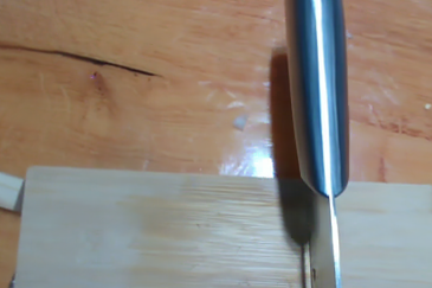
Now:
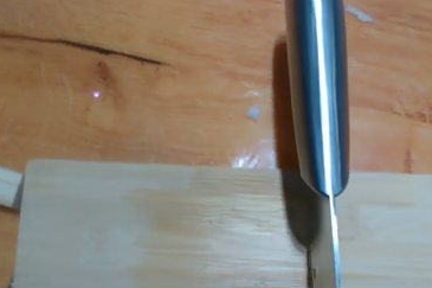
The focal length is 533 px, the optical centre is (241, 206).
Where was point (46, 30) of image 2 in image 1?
[44, 41]
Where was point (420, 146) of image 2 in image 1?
[393, 155]
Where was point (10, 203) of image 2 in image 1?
[11, 206]
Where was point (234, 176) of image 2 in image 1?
[221, 183]
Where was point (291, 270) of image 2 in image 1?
[273, 270]
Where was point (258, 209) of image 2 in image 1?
[242, 214]
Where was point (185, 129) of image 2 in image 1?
[175, 137]
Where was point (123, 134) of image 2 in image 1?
[117, 141]
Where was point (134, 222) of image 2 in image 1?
[127, 224]
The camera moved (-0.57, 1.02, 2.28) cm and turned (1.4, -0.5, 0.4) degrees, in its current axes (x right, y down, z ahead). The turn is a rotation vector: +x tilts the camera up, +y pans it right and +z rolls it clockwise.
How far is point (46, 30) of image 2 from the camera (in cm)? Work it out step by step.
In image 1: (44, 41)
Lens distortion: small
Corrected for the turn = (44, 41) rotated by (-1.4, 0.5, -0.4) degrees = (50, 57)
Disparity in y = 57 − 30 = 27 px
Pixels from centre = 57 − 206 = -149 px
Depth = (focal length × move down − pixels from centre × move ahead) / disparity = (533 × 1.02 − (-149) × 2.28) / 27 = (543.66 − (-339.72)) / 27 = 883.38 / 27 = 32.7 cm
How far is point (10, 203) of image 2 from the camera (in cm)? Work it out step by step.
In image 1: (11, 206)
Lens distortion: small
Corrected for the turn = (11, 206) rotated by (-1.4, 0.5, -0.4) degrees = (16, 221)
Disparity in y = 221 − 203 = 18 px
Pixels from centre = 221 − 206 = 15 px
Depth = (focal length × move down − pixels from centre × move ahead) / disparity = (533 × 1.02 − 15 × 2.28) / 18 = (543.66 − 34.2) / 18 = 509.46 / 18 = 28.3 cm
